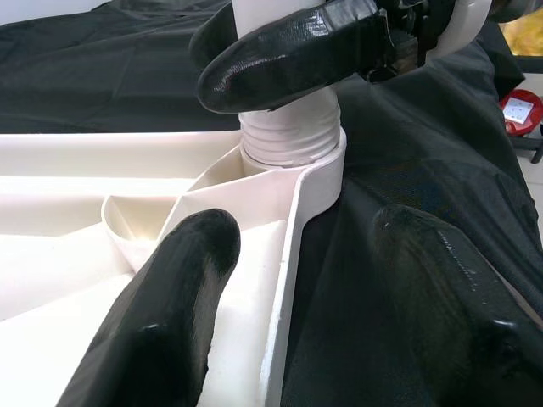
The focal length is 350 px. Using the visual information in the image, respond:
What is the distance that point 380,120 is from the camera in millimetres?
235

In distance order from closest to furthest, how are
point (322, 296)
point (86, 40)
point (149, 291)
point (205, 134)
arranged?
point (149, 291) < point (322, 296) < point (205, 134) < point (86, 40)

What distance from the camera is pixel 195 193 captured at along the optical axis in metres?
0.159

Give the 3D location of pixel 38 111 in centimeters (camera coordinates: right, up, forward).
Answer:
(-19.7, 7.7, 28.6)

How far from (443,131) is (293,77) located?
0.504ft

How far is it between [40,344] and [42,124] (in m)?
0.202

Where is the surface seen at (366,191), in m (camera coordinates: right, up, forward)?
(0.050, 0.007, 0.189)

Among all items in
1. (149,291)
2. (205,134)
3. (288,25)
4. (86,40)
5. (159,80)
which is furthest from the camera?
(86,40)

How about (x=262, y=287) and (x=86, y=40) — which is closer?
(x=262, y=287)

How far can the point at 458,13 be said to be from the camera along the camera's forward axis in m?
0.122

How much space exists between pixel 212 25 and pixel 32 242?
144 millimetres

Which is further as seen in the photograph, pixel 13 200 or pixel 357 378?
pixel 13 200

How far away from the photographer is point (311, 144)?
161mm

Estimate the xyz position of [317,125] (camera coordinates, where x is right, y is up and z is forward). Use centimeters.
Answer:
(1.9, 3.6, 15.9)

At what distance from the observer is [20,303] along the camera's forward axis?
0.150 metres

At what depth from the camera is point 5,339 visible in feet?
0.458

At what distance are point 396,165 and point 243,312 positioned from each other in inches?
4.81

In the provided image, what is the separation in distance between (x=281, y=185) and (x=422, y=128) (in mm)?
118

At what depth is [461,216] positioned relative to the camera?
0.169 metres

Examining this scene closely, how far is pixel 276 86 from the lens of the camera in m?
0.111

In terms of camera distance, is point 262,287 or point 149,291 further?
point 262,287

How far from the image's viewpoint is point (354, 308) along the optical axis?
141 millimetres
